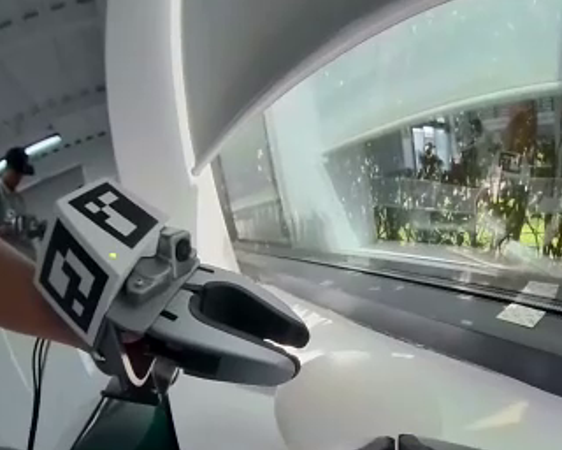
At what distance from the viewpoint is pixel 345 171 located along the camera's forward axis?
58.6 centimetres

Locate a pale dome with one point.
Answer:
(339, 394)

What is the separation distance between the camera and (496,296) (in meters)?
0.229

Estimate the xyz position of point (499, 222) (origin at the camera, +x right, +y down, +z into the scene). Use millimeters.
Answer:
(303, -23, 299)

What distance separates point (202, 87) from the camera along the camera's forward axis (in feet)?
1.712

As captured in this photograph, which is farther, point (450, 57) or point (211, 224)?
point (211, 224)

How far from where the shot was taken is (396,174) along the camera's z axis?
468 mm

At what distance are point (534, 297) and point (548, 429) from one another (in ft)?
0.518

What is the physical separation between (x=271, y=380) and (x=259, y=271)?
610 mm

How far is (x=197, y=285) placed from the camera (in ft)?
0.732

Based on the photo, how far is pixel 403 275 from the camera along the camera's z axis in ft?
1.271

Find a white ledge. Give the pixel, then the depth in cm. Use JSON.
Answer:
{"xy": [531, 398], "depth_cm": 12.2}

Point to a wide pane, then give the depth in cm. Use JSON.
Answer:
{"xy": [531, 187], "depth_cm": 25.6}

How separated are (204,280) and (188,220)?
1.655 ft

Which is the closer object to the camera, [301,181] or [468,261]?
[468,261]

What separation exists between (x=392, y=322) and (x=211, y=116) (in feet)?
1.515

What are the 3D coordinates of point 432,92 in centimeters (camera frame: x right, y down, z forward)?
(21.5, -22.5, 37.4)

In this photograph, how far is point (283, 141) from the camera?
774mm

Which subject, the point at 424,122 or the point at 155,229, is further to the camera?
the point at 424,122

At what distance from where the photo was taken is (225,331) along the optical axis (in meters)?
0.182
